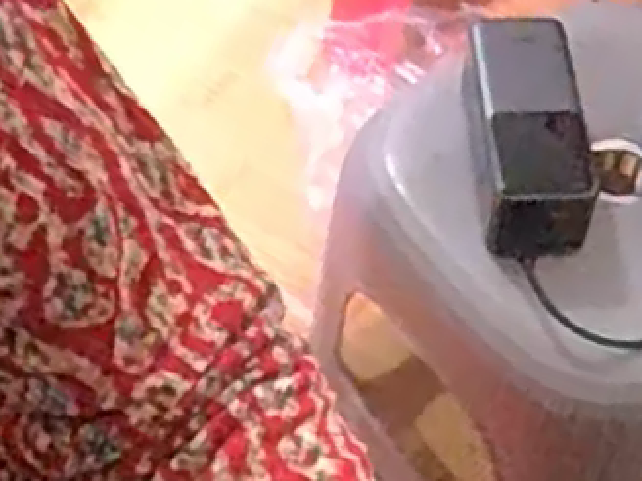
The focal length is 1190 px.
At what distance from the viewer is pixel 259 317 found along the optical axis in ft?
1.06

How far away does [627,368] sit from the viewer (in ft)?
1.88

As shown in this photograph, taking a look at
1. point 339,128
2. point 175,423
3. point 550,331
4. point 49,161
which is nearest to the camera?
point 49,161

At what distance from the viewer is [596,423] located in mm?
579

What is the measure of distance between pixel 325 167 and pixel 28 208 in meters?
0.82

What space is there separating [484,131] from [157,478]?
0.37 metres

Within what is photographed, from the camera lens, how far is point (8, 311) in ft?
0.92

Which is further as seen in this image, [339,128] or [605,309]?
[339,128]

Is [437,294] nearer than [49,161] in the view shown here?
No

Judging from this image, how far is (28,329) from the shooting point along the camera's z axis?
0.935 ft

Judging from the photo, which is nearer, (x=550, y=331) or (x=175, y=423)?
(x=175, y=423)

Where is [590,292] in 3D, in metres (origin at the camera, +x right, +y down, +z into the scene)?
(0.137, 0.026, 0.596)

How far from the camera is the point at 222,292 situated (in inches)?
12.69

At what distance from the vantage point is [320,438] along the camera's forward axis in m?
0.31

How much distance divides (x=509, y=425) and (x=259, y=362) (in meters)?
0.32

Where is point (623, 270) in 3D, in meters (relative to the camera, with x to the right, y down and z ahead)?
(0.155, 0.015, 0.600)

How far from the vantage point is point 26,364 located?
29.3cm

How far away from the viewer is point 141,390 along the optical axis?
0.30 m

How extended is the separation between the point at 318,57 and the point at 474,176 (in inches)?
20.32

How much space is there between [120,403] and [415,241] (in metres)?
0.36

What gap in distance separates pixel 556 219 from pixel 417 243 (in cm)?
8.3

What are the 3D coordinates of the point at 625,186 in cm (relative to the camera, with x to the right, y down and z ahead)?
(17.7, -3.1, 68.0)

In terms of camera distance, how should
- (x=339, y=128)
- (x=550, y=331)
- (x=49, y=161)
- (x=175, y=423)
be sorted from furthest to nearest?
(x=339, y=128) → (x=550, y=331) → (x=175, y=423) → (x=49, y=161)
